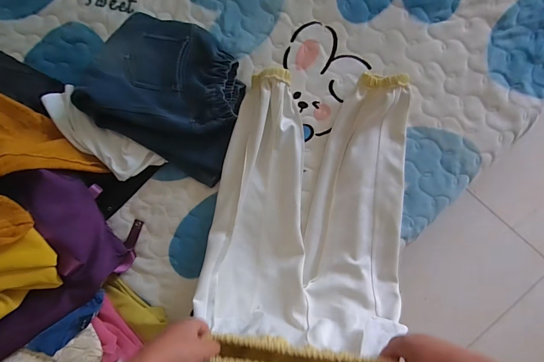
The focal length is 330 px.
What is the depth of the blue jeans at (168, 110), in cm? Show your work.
Opposite edges: (86, 68), (228, 147)
Actual size ≈ 35.9 cm
Size in pixels = √((228 - 86)² + (147 - 68)²) = 162 px
Depth = focal length × actual size / size in pixels = 330 × 35.9 / 162 = 73.1 cm
